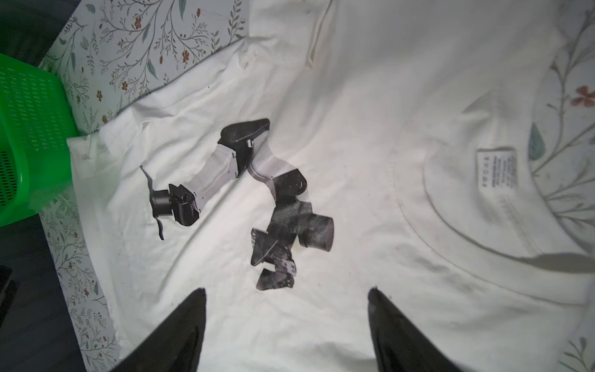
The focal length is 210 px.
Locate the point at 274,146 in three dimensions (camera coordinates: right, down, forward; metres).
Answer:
(-0.026, -0.042, 0.240)

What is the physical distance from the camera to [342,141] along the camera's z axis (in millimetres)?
212

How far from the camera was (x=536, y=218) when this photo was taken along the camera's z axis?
0.170 metres

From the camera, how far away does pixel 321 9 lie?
20.1cm

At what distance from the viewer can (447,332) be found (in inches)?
8.01

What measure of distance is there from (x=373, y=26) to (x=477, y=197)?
161mm

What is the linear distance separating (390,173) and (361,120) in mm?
54

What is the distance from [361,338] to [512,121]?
230 millimetres

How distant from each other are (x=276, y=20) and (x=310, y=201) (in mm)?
183

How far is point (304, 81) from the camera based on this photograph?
0.217 meters

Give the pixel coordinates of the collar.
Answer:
[486, 258]

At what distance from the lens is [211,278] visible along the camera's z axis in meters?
0.306

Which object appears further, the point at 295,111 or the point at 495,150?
the point at 295,111

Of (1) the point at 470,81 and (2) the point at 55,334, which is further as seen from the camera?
(2) the point at 55,334

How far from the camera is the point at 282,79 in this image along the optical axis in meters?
0.226

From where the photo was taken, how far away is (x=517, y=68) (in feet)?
0.526

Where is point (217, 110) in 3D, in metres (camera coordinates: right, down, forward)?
(-0.102, -0.090, 0.263)

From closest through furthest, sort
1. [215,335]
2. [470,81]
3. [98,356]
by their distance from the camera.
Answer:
[470,81]
[215,335]
[98,356]
